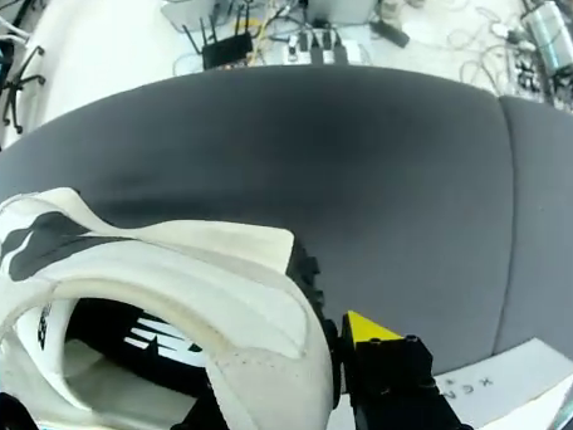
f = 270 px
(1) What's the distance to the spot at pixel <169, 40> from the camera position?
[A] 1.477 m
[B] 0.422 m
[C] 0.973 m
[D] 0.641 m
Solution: [C]
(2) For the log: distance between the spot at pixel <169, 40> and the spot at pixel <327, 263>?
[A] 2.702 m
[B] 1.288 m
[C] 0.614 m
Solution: [B]
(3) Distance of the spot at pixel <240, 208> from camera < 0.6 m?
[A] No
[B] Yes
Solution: [B]
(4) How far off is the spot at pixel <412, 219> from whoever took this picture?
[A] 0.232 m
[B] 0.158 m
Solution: [A]
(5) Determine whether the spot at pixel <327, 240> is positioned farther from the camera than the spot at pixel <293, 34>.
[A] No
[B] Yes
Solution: [A]
